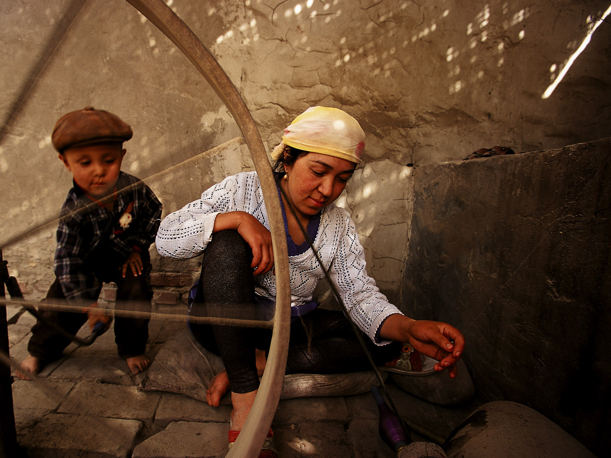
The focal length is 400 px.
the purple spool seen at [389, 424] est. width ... 5.6 cm
